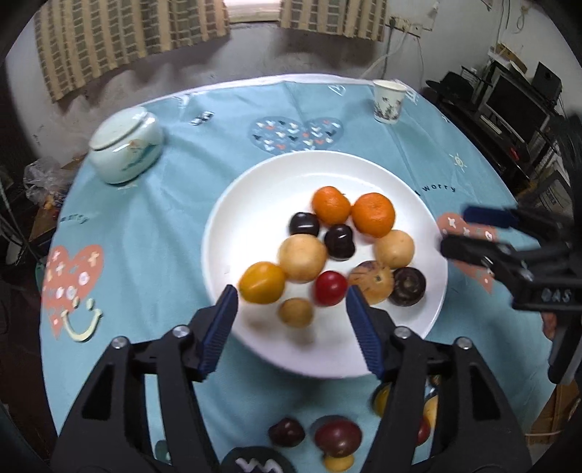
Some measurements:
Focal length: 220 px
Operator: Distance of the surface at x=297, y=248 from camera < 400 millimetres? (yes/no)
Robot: Yes.
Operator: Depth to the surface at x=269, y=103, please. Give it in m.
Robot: About 0.396 metres.
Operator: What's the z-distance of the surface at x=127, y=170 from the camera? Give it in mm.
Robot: About 256 millimetres.
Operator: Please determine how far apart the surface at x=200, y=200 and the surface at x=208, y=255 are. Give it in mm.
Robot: About 98 millimetres.
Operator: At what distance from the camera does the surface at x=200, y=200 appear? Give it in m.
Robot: About 0.262 metres.
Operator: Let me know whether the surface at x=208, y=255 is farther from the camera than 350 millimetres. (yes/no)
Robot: No.
